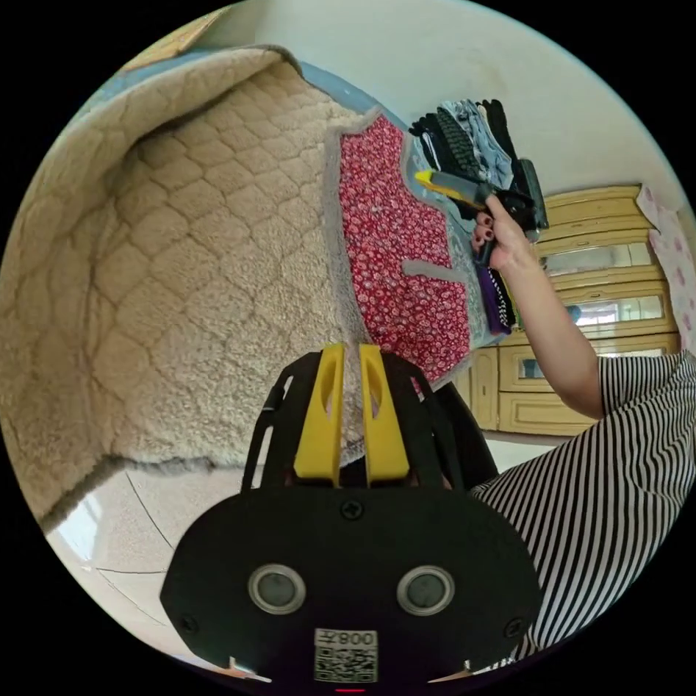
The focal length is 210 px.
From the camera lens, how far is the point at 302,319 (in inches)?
9.42

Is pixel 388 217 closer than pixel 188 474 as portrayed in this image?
No

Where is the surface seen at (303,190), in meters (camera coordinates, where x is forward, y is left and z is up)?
(0.259, 0.070, 0.240)

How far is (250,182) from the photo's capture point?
0.21m

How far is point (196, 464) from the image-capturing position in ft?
0.50

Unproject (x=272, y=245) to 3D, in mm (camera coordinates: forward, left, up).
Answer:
(223, 92, 123)

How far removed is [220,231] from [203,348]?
131mm

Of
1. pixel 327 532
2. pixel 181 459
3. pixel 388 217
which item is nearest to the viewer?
pixel 327 532

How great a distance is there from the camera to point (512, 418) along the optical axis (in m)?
1.49

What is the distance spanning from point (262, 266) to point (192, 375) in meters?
0.14

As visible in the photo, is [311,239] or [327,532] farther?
[311,239]

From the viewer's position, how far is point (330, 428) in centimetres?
7.5

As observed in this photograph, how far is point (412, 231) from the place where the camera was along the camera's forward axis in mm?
392

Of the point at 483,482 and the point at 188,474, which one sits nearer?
the point at 188,474

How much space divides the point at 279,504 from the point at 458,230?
1.00m

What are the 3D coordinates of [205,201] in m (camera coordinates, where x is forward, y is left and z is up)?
(0.175, 0.171, 0.176)

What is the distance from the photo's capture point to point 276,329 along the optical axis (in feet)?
0.72

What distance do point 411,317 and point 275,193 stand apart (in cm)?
29.3

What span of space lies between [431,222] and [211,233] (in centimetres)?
48.2

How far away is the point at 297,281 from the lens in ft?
0.79

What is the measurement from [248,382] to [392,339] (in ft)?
0.67

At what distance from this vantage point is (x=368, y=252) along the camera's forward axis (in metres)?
0.31

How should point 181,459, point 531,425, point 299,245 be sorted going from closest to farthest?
1. point 181,459
2. point 299,245
3. point 531,425
